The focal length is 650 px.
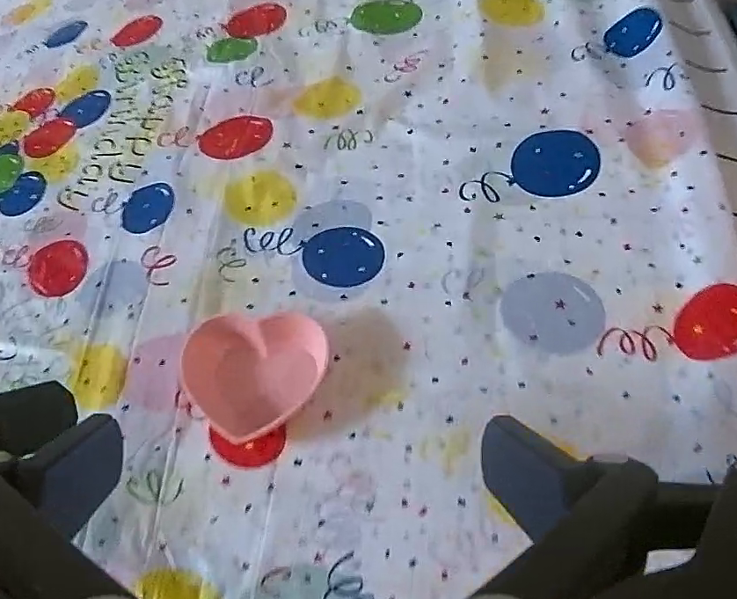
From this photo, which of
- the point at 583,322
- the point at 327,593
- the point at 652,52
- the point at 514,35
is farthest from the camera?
the point at 514,35

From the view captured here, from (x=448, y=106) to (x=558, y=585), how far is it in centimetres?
35.8

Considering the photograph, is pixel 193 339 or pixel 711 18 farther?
pixel 711 18

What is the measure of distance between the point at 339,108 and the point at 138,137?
5.76 inches

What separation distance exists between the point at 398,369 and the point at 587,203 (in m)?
0.136

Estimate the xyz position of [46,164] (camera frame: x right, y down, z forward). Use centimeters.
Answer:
(-24.2, -10.2, 44.5)

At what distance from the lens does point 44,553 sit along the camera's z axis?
64 millimetres

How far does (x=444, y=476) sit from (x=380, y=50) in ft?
0.936

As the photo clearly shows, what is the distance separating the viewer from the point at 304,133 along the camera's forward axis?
0.399 metres

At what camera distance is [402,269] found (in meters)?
0.342

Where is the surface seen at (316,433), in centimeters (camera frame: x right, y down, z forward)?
(-2.4, 6.4, 30.9)

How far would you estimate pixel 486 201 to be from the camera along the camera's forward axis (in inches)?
13.83

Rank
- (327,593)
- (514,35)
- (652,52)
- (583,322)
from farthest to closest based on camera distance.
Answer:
(514,35) > (652,52) > (583,322) > (327,593)

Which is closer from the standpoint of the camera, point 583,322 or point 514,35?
point 583,322

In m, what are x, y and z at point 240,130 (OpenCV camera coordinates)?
(-0.083, -0.110, 0.413)

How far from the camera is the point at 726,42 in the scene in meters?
0.373

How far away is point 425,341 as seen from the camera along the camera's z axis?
1.050ft

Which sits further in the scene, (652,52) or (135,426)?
(652,52)

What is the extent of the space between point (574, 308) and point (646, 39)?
0.197 m

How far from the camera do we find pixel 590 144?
35.5 cm

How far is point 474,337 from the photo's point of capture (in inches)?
12.46

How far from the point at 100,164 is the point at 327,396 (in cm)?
24.8

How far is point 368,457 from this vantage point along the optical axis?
0.979ft
